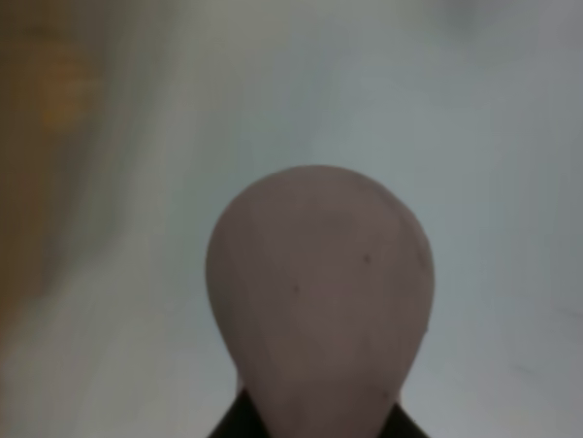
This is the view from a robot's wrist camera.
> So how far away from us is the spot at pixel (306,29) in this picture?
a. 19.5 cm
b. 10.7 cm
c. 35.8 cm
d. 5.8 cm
c
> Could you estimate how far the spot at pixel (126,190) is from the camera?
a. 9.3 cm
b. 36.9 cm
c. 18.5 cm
b
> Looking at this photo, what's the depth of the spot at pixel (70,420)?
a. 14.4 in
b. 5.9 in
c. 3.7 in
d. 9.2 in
a
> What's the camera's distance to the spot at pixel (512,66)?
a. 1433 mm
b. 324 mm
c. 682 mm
b
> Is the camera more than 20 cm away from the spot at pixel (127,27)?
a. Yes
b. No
a
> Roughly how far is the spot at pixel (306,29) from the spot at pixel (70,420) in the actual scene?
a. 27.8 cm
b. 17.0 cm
a
